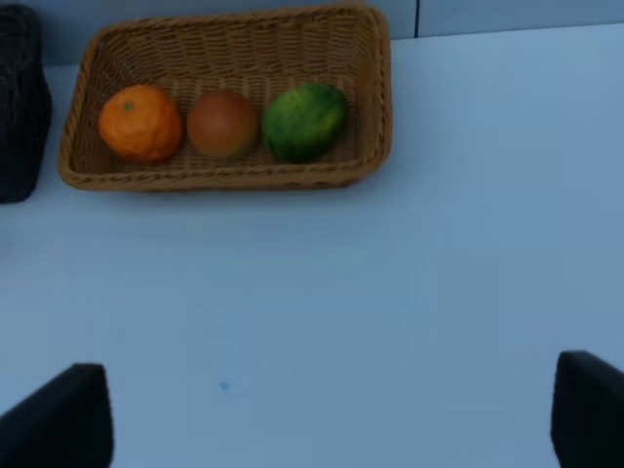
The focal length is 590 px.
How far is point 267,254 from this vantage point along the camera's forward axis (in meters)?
0.53

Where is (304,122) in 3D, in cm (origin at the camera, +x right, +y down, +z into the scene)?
(-0.5, -10.0, 50.3)

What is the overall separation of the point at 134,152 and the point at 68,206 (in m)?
0.10

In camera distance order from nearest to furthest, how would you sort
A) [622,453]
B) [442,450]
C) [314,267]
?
[622,453] → [442,450] → [314,267]

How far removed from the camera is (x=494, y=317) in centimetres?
47.3

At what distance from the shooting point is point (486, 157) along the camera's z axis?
54.1 cm

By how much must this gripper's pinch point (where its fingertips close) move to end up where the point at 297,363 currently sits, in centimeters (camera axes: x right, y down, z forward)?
(-1.4, 7.0, 35.7)

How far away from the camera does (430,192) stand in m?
0.53

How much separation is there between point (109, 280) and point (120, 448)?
149 mm

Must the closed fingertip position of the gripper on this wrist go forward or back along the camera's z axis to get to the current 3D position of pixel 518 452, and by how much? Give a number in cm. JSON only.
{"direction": "forward", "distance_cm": 30.5}

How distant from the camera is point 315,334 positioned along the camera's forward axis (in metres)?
0.49

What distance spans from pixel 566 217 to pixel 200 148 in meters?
0.33

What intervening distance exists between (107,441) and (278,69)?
1.764 ft

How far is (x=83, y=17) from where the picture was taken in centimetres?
59.5

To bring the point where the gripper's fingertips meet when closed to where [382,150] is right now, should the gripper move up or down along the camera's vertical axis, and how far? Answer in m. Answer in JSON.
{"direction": "up", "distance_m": 0.103}

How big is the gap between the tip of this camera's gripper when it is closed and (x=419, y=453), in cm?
34.7

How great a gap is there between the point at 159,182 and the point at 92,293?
0.405ft

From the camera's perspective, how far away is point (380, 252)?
1.683ft

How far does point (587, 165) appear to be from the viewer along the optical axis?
0.52 m

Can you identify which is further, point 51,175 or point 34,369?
point 51,175

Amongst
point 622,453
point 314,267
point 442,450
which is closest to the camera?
point 622,453

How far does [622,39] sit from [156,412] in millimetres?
555

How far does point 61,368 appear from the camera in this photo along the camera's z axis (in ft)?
1.65

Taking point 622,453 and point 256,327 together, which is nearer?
point 622,453

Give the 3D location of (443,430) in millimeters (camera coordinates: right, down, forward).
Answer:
(99, 142, 439)

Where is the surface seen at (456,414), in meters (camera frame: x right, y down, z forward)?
(0.110, 0.132, 0.443)

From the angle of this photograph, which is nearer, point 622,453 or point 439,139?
point 622,453
